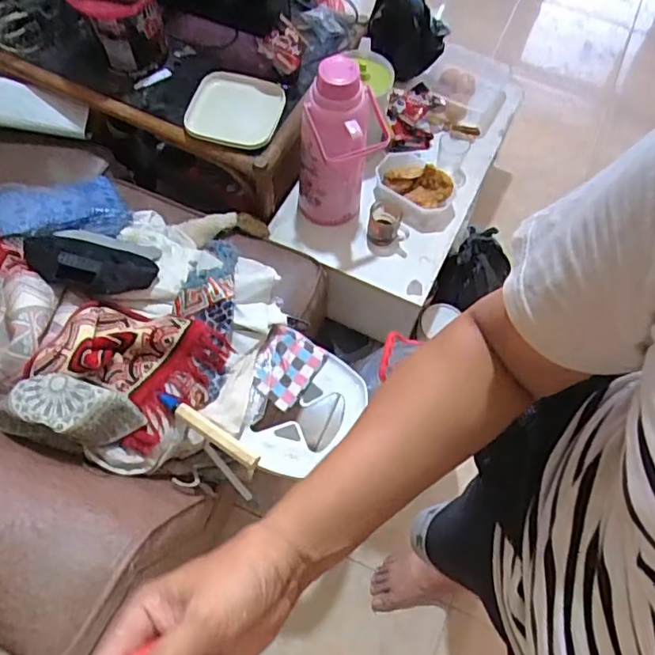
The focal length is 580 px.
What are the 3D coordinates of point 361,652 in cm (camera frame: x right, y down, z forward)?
(7.3, 70.7, 126.9)

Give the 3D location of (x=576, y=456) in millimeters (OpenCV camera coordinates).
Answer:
(179, 92, 419)

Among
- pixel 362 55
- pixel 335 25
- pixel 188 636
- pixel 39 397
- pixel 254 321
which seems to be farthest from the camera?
pixel 335 25

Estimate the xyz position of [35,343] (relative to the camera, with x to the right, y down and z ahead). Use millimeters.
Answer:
(-435, 24, 867)

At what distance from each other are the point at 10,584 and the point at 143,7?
1.020m

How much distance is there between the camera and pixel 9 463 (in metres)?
0.723

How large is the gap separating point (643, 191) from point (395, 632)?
113.8 cm

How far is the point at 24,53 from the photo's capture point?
124.8cm

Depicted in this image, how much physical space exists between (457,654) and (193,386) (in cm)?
78.5

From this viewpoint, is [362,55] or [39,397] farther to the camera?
[362,55]

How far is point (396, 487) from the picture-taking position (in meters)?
0.410

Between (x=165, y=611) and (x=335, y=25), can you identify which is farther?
(x=335, y=25)

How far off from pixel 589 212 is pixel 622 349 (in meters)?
0.077

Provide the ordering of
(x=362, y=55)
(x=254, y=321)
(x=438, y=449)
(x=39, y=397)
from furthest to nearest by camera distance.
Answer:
1. (x=362, y=55)
2. (x=254, y=321)
3. (x=39, y=397)
4. (x=438, y=449)

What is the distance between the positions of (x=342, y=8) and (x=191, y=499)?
4.111ft

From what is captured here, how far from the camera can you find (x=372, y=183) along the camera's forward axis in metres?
1.262

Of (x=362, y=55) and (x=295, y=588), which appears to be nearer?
(x=295, y=588)

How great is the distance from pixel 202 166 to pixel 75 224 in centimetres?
34.8

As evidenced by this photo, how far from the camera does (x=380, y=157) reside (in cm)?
123.7

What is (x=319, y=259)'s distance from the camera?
4.065 ft

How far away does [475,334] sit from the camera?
423mm

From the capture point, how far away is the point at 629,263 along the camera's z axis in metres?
0.285

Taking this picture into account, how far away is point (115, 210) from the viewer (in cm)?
112.7
